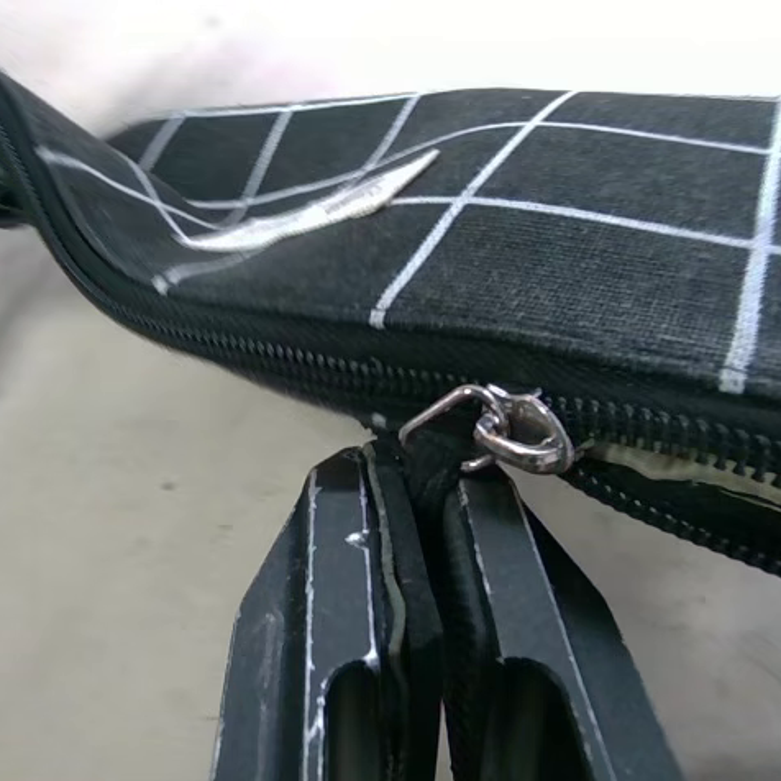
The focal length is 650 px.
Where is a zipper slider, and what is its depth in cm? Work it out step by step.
Location: (543, 452)
Opposite edges: (486, 467), (488, 386)
Span in pixels = √((488 - 486)² + (467 - 386)²) = 81 px
Real span ≈ 1.0 cm
Depth = focal length × real span / span in pixels = 650 × 1.0 / 81 = 8.0 cm
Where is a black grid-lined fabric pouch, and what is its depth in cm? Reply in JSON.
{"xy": [639, 263], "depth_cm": 8.1}
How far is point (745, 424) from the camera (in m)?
0.069
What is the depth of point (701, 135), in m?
0.105
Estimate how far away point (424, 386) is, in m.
0.082
